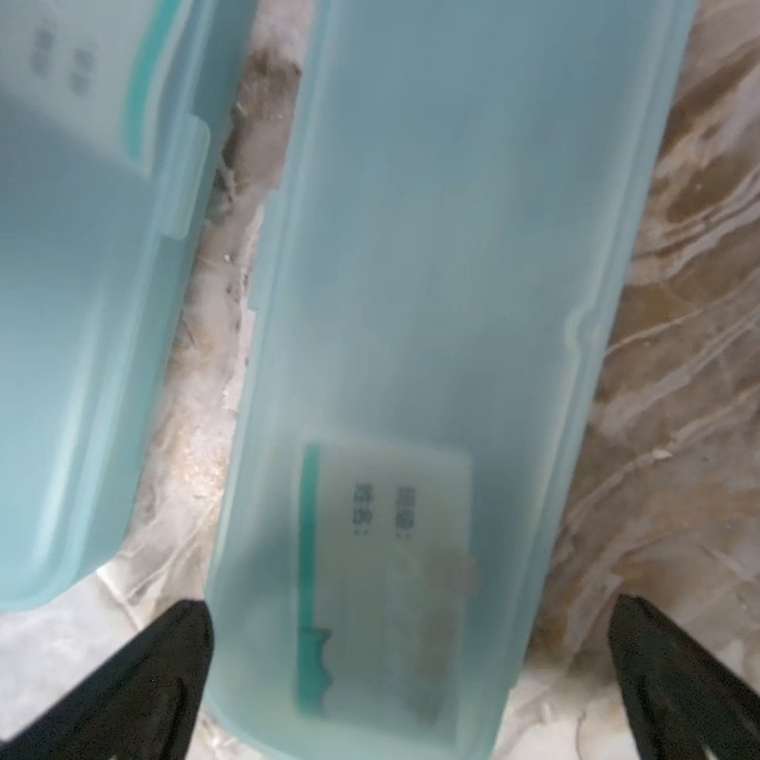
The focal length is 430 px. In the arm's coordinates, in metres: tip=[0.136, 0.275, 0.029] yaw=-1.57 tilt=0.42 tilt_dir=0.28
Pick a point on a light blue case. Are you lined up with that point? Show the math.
Light blue case: at (40, 138)
Where the gripper would land: (416, 622)
Gap right in the picture ≈ -0.085 m
Gap up in the picture ≈ 0.100 m
Picture right, in the arm's axes = (cos(yaw), sin(yaw)) = (cos(-1.57), sin(-1.57)) = (0.001, -1.000)
Picture up, in the arm's axes = (-sin(yaw), cos(yaw)) = (1.000, 0.001)
Move = gap right · picture right + gap up · picture up = -0.085 · (0.001, -1.000) + 0.100 · (1.000, 0.001) = (0.100, 0.085) m
Goal = tip + move = (0.136, 0.275) + (0.100, 0.085) = (0.236, 0.360) m
Length of the move = √(0.100² + 0.085²) = 0.131 m
Lined up (within 0.02 m)? 0.131 ≥ 0.02, so no
